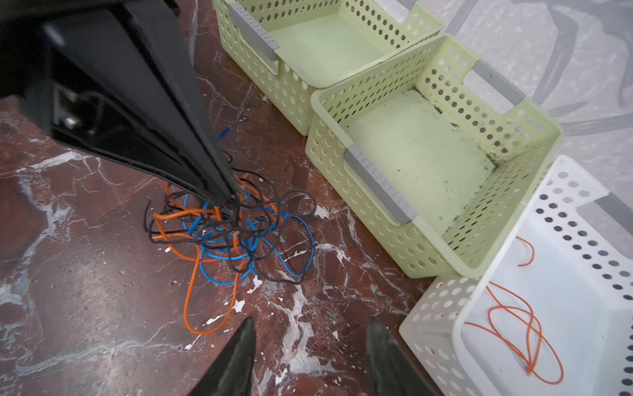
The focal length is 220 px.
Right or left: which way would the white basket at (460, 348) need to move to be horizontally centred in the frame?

left

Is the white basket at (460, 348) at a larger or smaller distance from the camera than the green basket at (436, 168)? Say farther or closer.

closer

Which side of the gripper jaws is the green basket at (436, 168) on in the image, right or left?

right

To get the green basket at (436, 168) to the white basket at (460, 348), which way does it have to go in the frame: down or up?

down

